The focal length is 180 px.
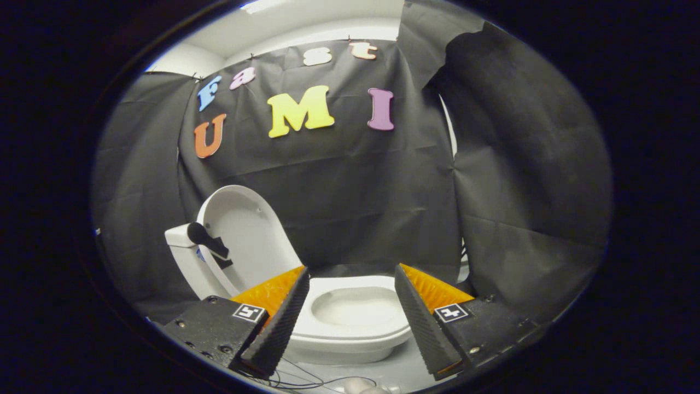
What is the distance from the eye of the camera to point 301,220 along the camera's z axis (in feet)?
3.45

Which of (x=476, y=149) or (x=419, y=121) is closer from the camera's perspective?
(x=476, y=149)

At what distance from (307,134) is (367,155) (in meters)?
0.37

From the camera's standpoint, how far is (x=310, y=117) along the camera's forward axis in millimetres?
891

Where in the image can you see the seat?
(356,323)

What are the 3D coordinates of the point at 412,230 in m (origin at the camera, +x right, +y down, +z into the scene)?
(0.359, 0.226, 1.057)

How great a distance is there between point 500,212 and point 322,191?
93.2 cm

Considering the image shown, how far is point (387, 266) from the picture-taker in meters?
1.10

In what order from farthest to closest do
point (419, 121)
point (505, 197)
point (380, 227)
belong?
point (380, 227), point (419, 121), point (505, 197)

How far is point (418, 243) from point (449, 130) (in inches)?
32.00

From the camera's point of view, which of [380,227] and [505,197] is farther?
[380,227]

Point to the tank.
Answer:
[180,236]

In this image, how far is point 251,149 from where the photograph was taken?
933 millimetres

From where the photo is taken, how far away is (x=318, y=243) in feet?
3.57

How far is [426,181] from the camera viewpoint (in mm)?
967

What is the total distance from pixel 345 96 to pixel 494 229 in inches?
43.92

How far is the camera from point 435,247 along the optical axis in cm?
97.9

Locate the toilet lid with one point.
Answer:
(245, 235)

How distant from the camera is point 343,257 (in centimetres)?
111.6

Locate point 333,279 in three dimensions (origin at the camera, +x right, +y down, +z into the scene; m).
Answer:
(-0.072, 0.308, 0.528)
